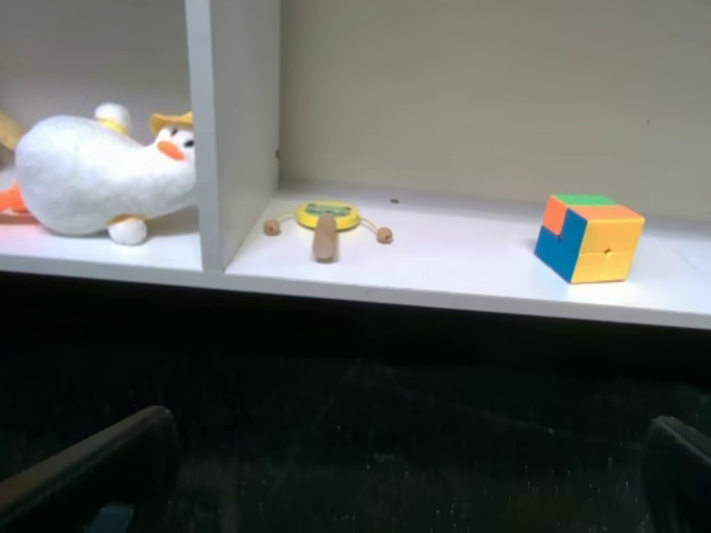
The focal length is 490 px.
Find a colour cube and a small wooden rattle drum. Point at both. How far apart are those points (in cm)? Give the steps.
Colour cube: pixel (588, 236), depth ≈ 35.0 cm
Small wooden rattle drum: pixel (325, 229), depth ≈ 38.5 cm
Offset in the image plane ≈ 19.6 cm
Depth offset = 38.5 - 35.0 = 3.5 cm
Total distance = sqrt(offset in the image plane^2 + depth offset^2) = sqrt(19.6^2 + 3.5^2) = 19.9 cm
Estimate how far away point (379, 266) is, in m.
0.357
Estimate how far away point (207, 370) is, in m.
0.359
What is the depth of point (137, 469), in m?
0.083
